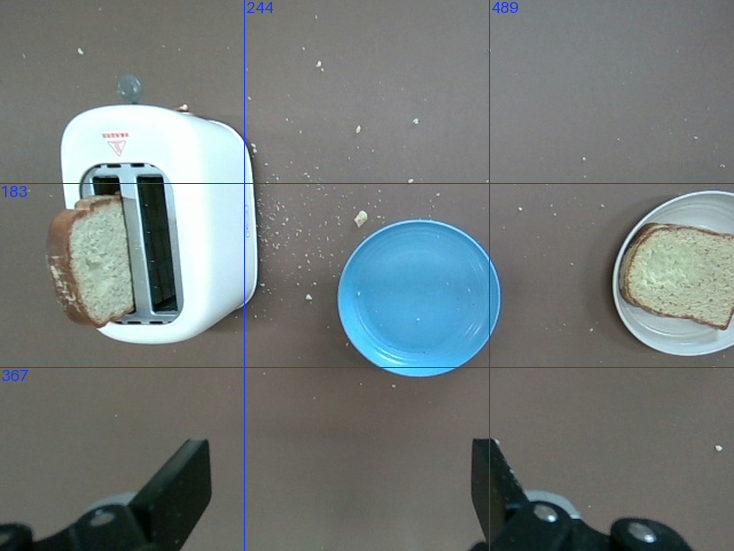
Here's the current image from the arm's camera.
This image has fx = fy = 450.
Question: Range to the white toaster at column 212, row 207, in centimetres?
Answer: 42.3

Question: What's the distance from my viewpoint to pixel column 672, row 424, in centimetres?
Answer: 58.6

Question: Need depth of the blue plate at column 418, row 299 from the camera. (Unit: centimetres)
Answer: 56.3

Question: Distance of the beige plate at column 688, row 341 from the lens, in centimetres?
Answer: 55.2

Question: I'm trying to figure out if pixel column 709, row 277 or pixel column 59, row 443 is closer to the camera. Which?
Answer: pixel column 709, row 277

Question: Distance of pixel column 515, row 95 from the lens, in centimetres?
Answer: 51.2

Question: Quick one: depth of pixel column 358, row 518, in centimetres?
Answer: 64.3

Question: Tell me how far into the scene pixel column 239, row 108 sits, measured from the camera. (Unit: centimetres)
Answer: 53.0

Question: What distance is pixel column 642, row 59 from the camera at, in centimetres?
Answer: 49.7

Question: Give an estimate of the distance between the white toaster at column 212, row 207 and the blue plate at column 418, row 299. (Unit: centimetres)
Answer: 26.9

